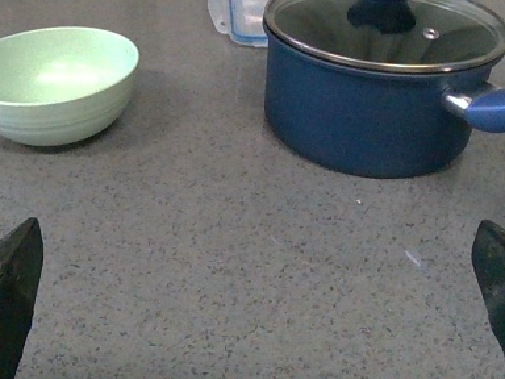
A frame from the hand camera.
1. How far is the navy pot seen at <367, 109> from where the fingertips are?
242 mm
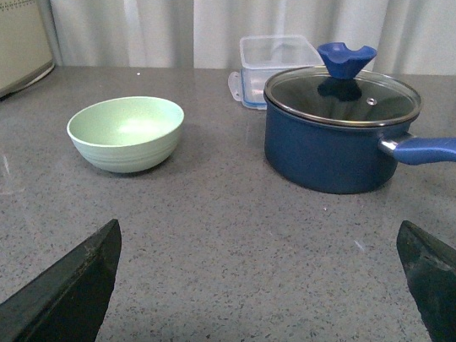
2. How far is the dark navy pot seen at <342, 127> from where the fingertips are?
230 mm
